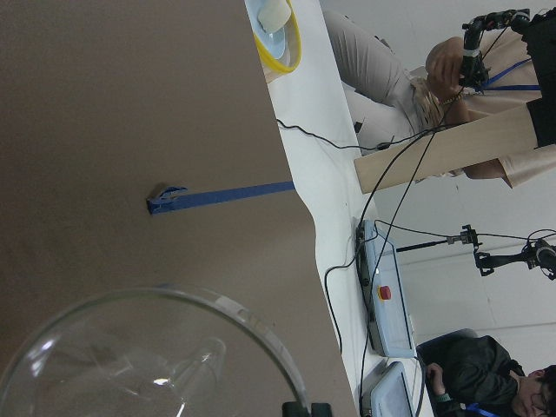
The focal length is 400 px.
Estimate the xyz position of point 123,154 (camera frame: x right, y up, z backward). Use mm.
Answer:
(-97, 36, -254)

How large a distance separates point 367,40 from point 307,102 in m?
0.666

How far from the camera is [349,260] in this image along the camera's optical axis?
0.840 m

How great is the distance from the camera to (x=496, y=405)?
1.443 meters

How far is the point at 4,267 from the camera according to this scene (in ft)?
0.587

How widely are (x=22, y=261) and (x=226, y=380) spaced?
0.112 metres

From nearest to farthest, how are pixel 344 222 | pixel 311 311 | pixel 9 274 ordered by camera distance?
pixel 9 274, pixel 311 311, pixel 344 222

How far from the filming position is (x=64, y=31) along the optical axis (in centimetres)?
23.7

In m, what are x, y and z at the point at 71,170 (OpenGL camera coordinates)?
(-0.112, 0.022, -0.220)

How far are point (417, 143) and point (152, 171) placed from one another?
80.6 cm

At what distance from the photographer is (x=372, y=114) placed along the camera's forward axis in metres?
1.196

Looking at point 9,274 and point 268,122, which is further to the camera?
point 268,122

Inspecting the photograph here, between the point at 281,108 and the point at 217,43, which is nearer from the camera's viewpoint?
the point at 217,43

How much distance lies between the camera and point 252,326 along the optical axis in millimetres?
186

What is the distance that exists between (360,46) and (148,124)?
4.093 ft

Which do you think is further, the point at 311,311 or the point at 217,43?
the point at 311,311

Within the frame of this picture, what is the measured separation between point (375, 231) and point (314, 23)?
1.808 ft

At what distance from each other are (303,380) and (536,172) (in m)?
1.260

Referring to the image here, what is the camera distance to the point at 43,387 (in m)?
0.172

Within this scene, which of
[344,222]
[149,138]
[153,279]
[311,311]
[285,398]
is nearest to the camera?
[285,398]

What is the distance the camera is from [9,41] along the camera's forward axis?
0.206m

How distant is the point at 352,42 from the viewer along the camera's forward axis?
53.52 inches

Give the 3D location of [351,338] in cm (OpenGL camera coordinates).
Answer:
(13.6, -23.7, -75.1)
